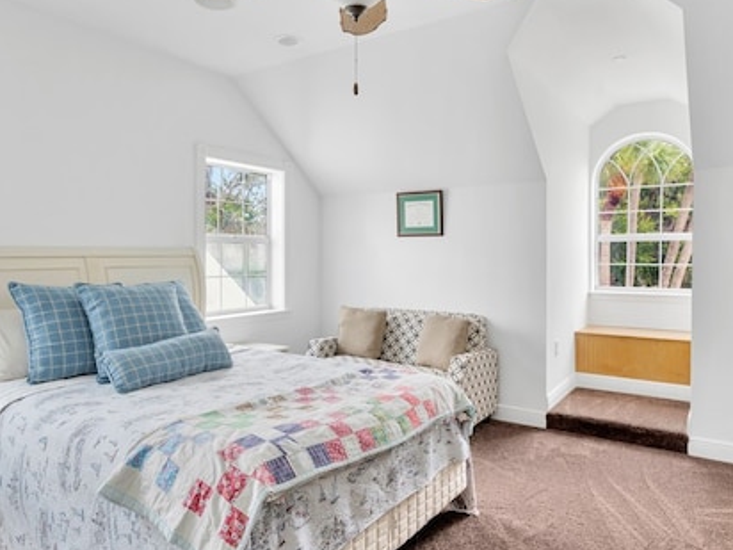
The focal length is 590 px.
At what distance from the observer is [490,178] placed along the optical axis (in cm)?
463

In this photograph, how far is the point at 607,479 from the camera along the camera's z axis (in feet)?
11.6

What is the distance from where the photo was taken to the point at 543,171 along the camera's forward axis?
4395 mm

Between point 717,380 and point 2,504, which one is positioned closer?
point 2,504

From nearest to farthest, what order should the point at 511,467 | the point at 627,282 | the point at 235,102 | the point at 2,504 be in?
the point at 2,504 < the point at 511,467 < the point at 235,102 < the point at 627,282

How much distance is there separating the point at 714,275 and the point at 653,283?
1.64 metres

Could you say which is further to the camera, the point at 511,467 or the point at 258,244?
the point at 258,244

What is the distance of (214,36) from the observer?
3.69 meters

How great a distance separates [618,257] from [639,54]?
82.4 inches

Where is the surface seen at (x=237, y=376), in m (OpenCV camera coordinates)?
(-0.63, 0.49, 2.86)

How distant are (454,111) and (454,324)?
1.60m

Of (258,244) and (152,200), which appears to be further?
(258,244)

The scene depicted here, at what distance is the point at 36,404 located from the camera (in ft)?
7.79

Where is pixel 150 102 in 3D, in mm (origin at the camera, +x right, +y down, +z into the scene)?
(-1482, -1183, 3903)

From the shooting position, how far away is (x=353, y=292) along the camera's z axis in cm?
539

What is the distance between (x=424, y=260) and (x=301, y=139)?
1464 mm

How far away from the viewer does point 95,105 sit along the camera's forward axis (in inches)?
140

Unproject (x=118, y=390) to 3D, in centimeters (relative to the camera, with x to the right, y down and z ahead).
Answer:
(-108, 50, 252)

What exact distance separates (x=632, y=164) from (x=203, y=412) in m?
4.64

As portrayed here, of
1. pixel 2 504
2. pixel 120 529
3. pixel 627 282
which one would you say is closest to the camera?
pixel 120 529

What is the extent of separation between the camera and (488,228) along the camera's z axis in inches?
185

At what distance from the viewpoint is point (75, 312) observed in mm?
2870

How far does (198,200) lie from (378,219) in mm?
1655
